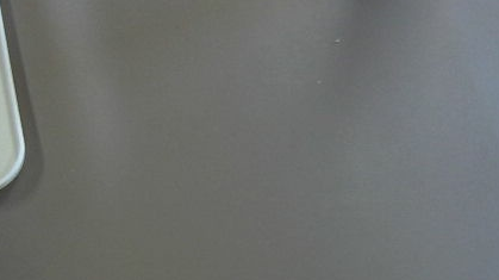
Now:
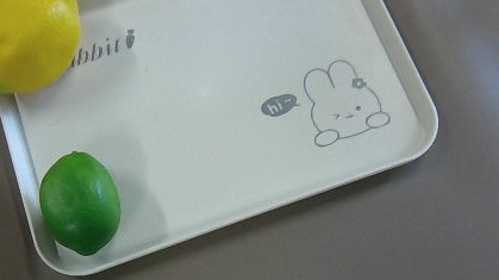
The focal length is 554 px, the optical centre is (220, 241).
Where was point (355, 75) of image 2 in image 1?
out of view
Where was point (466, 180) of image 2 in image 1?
[43, 218]
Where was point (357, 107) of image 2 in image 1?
out of view
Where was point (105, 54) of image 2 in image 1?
out of view
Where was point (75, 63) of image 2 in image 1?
out of view
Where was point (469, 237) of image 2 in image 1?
[29, 275]
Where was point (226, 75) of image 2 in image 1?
out of view
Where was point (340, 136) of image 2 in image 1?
out of view
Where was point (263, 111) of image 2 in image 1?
out of view
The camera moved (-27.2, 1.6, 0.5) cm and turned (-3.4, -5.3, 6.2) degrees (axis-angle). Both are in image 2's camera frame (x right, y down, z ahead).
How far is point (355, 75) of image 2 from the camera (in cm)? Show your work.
Match in image 1: out of view, so can't triangulate
Depth ≈ 42.8 cm
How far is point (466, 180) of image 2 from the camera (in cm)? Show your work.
Match in image 1: (43, 218)
Lens distortion: small
Corrected for the turn = (43, 218) rotated by (3.4, 5.3, -6.2) degrees = (94, 202)
Shift in x = 94 - 466 = -372 px
Pixels from centre = 94 - 220 = -126 px
Depth = (focal length × move right - pixels from centre × move ahead) / shift = (554 × (-27.2) - (-126) × 0.5) / (-372) = (-15068.8 - (-63)) / (-372) = -15005.8 / (-372) = 40.3 cm
